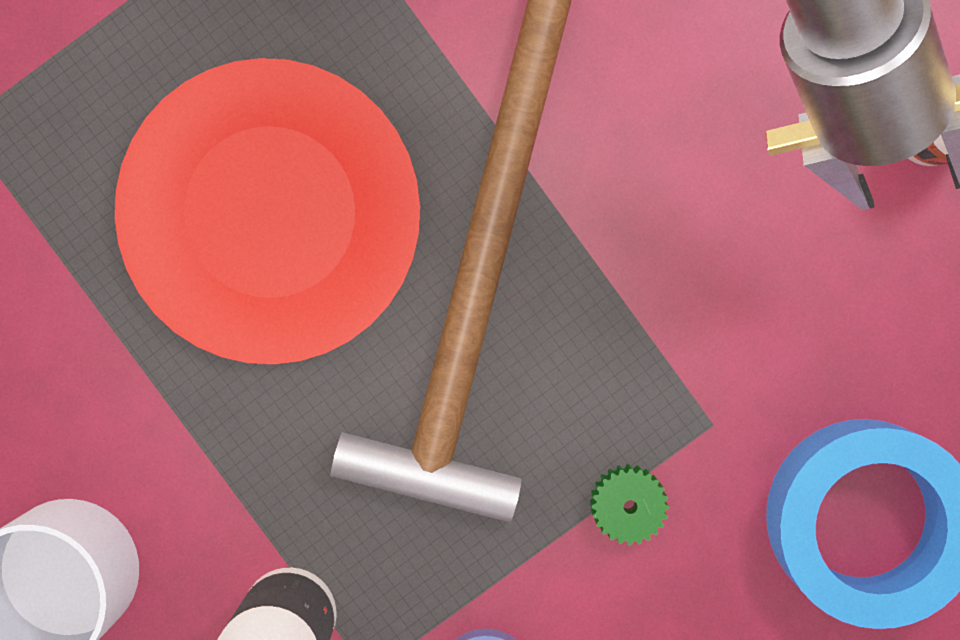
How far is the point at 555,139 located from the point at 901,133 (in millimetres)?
307

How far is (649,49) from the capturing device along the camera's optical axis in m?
0.990

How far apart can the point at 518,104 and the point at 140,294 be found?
0.248 m

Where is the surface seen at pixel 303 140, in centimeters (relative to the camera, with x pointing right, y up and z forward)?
(-10.5, 10.6, 98.8)

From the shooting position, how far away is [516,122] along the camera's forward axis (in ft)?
3.171

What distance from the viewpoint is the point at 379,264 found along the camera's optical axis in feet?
3.230

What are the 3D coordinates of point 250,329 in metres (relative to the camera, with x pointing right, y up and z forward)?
(-0.136, -0.006, 0.987)

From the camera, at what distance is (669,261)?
99.7 cm

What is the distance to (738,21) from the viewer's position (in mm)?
989

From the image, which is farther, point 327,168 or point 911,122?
point 327,168

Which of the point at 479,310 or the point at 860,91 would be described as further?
the point at 479,310

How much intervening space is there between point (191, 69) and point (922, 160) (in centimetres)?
43.3

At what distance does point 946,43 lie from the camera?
0.990 meters

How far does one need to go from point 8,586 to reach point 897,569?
0.533 meters

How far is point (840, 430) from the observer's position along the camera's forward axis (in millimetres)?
973

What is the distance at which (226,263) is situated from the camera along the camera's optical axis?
992mm

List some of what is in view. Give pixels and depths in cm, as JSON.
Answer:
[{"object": "plate", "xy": [267, 211], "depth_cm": 99.0}, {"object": "gear", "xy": [635, 516], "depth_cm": 98.3}]
